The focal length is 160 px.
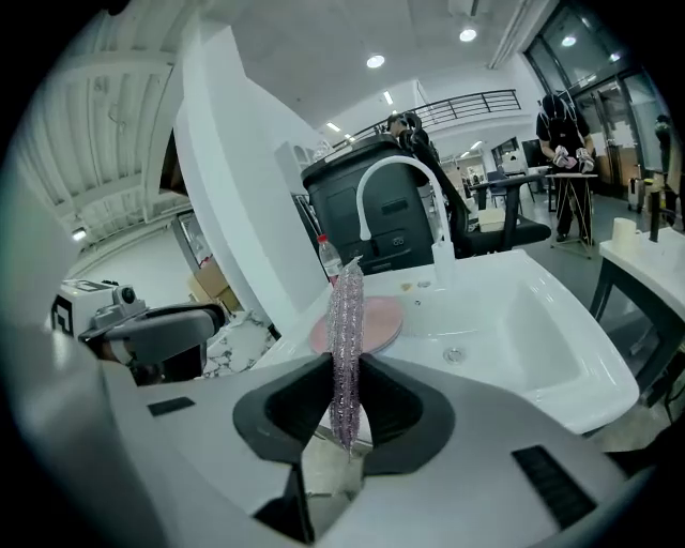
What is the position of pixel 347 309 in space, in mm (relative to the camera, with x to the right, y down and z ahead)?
(1, 24, 109)

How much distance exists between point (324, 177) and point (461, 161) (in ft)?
19.751

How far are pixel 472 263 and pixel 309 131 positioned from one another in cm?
339.8

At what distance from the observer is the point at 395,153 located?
61.2 cm

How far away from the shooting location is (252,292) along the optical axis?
1.322 meters

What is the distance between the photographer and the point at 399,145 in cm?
60.4

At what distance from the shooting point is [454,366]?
8.89 inches

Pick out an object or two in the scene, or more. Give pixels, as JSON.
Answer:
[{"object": "thin pinkish mesh scrubber", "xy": [345, 311]}]

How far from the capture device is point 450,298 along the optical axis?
0.367 meters

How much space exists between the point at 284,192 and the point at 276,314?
1.665 ft

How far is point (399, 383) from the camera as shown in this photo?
0.212 ft

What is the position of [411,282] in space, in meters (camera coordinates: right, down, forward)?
(0.212, 0.023, 0.495)

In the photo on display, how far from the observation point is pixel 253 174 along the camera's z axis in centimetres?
47.5

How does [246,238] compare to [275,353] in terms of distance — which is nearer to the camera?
[275,353]

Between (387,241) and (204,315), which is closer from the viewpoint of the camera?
(204,315)

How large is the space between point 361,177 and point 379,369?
770 mm

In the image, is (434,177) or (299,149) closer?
(434,177)

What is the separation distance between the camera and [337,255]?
54.5cm
